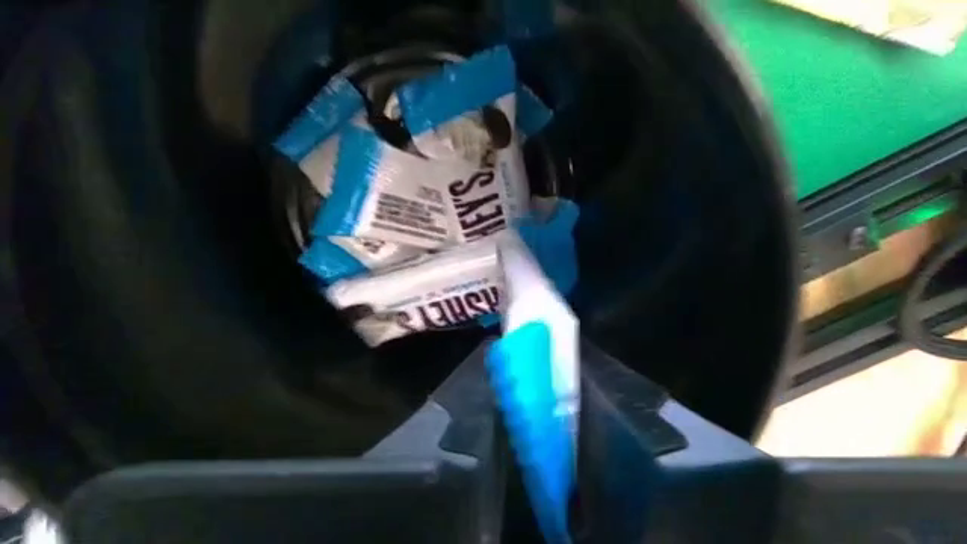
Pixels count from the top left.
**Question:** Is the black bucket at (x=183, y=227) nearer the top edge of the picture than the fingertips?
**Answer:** yes

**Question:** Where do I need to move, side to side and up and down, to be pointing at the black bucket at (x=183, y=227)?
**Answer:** 9.1 cm left, 2.2 cm up

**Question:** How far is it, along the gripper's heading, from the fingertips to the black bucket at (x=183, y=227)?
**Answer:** approx. 2.7 cm

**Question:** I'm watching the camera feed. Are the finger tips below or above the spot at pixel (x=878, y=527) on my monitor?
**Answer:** above

